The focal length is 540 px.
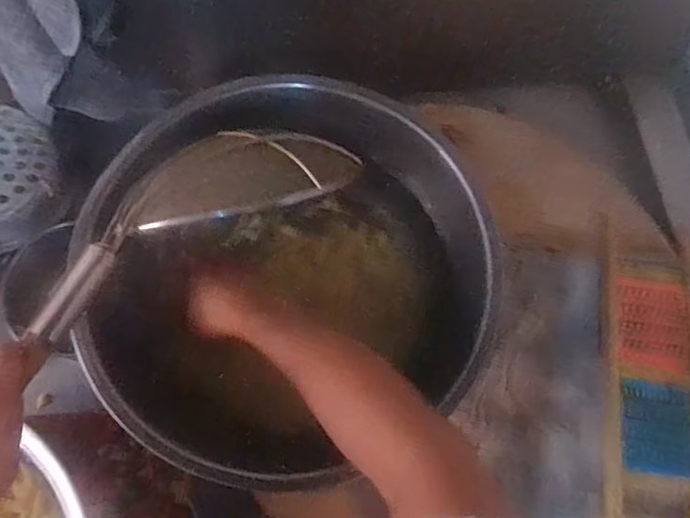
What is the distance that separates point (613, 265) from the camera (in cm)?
59.4

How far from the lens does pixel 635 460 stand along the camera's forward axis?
21.41 inches

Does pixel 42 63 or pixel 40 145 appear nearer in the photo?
pixel 42 63

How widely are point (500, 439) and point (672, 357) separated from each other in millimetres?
196

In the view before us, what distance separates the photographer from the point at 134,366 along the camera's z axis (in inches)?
21.20

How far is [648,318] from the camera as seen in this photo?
1.893ft

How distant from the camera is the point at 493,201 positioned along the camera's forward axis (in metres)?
0.663

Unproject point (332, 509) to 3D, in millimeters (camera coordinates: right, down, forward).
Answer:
(-12, 244, 526)

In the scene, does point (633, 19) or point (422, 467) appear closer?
point (422, 467)

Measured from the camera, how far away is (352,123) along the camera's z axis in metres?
0.606

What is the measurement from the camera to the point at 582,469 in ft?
1.833

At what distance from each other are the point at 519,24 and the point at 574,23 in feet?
0.229

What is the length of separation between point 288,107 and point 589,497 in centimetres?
50.7

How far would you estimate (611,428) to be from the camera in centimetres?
55.5

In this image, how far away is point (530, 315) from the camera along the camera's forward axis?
587 millimetres

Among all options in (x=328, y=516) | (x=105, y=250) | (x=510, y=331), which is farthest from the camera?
(x=510, y=331)

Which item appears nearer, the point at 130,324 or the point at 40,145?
the point at 130,324

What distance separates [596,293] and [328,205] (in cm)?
30.7

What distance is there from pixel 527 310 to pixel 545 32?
0.376m

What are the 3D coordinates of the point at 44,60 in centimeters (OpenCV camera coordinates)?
(-31.2, -20.6, 55.1)

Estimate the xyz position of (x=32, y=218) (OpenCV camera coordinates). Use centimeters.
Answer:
(-36.5, -4.8, 61.8)

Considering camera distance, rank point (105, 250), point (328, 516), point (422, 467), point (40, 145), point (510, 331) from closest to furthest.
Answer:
point (422, 467) < point (105, 250) < point (328, 516) < point (510, 331) < point (40, 145)

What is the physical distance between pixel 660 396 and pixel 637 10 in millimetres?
465
